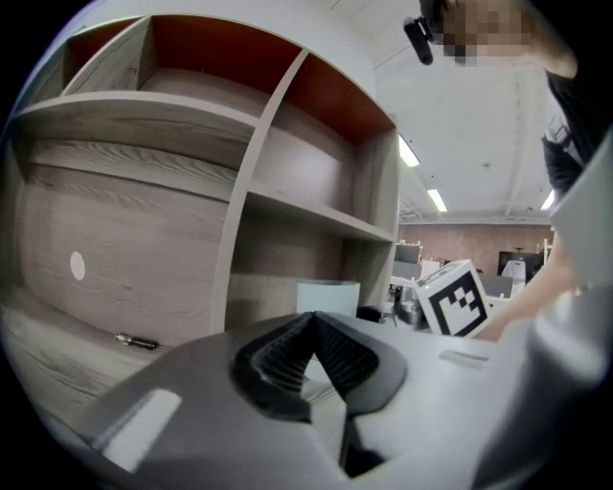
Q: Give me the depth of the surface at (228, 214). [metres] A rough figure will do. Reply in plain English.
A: The surface at (228, 214) appears at a camera distance of 0.11m.
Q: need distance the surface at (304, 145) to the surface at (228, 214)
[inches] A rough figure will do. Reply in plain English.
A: The distance separating the surface at (304, 145) and the surface at (228, 214) is roughly 10in.
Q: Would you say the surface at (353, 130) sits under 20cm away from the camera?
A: No.
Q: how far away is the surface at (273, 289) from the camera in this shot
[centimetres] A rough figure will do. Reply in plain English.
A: The surface at (273, 289) appears at a camera distance of 26cm.
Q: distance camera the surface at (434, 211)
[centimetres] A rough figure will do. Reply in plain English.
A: The camera sees the surface at (434, 211) at a depth of 366cm.
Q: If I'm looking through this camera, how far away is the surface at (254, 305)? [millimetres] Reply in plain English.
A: Seen from the camera, the surface at (254, 305) lies at a depth of 245mm.
